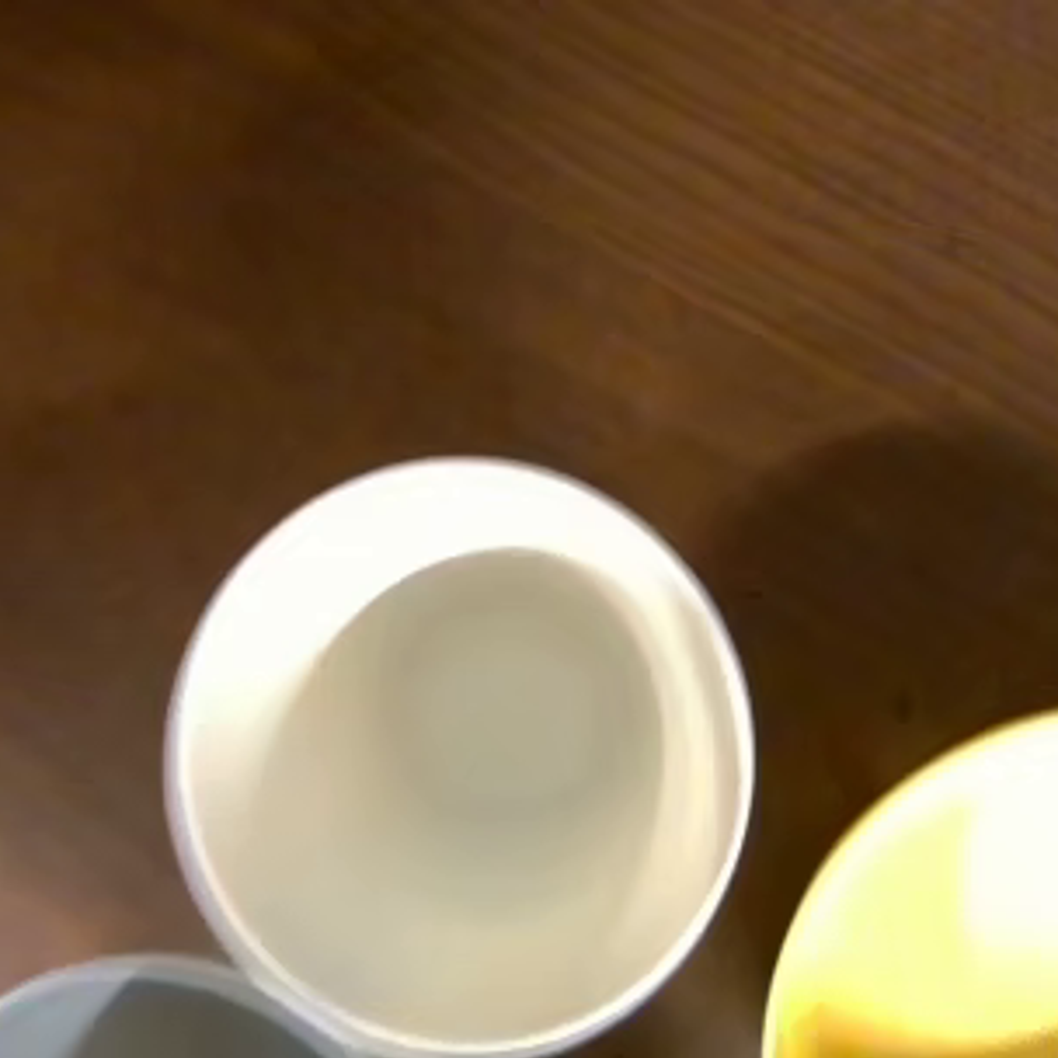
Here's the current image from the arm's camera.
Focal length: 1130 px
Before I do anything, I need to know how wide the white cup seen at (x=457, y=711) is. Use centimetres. 7.6 cm
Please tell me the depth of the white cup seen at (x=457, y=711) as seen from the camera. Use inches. 9.1 in
